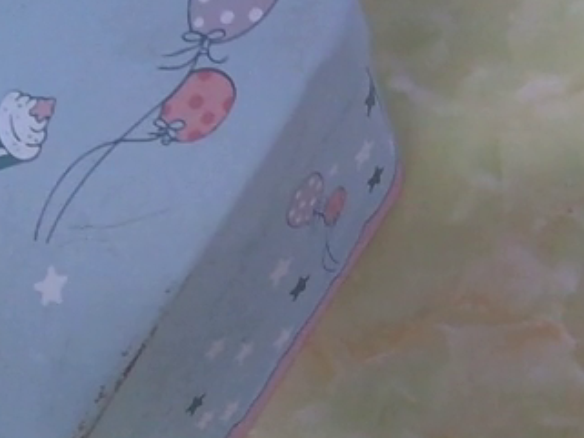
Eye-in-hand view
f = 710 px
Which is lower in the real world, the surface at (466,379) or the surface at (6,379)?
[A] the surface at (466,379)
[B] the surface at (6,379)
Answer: A
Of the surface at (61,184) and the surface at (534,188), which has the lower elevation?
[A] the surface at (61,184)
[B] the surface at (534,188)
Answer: B
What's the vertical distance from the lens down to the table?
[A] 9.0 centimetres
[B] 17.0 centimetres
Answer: B
